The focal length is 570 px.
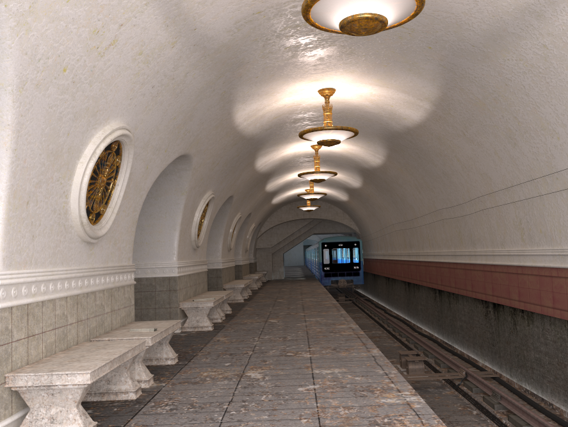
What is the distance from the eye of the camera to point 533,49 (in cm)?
584

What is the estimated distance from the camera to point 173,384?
19.1 ft

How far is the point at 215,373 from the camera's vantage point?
6288mm

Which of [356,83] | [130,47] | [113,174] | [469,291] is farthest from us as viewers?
[469,291]

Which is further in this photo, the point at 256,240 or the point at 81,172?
the point at 256,240

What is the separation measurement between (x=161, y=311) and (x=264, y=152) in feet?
15.8

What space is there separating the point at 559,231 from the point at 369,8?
15.0ft

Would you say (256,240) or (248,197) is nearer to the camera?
(248,197)

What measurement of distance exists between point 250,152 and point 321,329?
14.6 feet

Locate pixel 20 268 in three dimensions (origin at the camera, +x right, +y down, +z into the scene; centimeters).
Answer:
(-200, 42, 438)

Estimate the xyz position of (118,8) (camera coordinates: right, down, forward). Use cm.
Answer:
(-126, -156, 436)

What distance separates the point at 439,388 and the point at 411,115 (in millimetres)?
4789

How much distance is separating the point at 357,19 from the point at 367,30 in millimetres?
166

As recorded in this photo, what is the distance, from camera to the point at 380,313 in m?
19.6

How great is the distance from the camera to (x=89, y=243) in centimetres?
580

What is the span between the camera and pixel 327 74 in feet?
28.6

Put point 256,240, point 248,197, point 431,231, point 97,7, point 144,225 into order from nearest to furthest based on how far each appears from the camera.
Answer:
point 97,7, point 144,225, point 431,231, point 248,197, point 256,240

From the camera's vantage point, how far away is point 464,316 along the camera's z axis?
479 inches

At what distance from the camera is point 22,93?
391cm

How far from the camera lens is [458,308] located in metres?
12.6

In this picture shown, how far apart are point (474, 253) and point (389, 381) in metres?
6.03

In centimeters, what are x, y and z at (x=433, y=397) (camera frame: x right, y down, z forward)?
(245, 302, 927)

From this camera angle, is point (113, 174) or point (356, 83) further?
point (356, 83)
